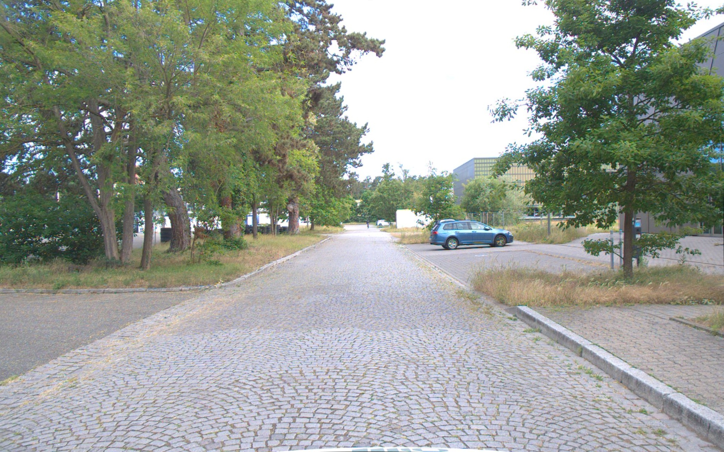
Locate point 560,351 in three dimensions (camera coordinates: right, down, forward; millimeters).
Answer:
(2305, 1479, 7277)

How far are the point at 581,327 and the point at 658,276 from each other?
484 centimetres

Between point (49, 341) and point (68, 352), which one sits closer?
point (68, 352)

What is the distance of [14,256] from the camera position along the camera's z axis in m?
17.1

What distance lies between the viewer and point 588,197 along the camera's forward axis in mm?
12025

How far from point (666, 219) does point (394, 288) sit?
588 centimetres

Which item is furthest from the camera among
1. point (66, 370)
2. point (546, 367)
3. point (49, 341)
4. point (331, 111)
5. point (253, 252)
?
point (331, 111)

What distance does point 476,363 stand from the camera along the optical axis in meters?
6.59

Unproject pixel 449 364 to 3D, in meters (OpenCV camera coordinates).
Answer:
(0.87, 1.46, 6.56)

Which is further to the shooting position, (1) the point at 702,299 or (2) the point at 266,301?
(2) the point at 266,301

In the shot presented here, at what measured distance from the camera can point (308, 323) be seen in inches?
367

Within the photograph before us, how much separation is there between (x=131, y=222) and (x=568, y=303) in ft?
41.4

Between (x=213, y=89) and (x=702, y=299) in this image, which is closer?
(x=702, y=299)

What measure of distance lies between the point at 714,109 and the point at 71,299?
13.5 meters

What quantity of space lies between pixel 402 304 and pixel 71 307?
654 cm

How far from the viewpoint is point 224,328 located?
29.5 feet

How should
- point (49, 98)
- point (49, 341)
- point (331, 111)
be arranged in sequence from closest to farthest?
point (49, 341) → point (49, 98) → point (331, 111)

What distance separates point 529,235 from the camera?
37268 millimetres

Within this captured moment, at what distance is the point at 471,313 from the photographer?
1028 centimetres

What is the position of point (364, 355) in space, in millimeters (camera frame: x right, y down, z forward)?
(-37, 1483, 7114)

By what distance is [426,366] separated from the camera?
21.5 ft

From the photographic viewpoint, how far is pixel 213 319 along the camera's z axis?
10.2m

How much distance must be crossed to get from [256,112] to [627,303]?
9.13 m
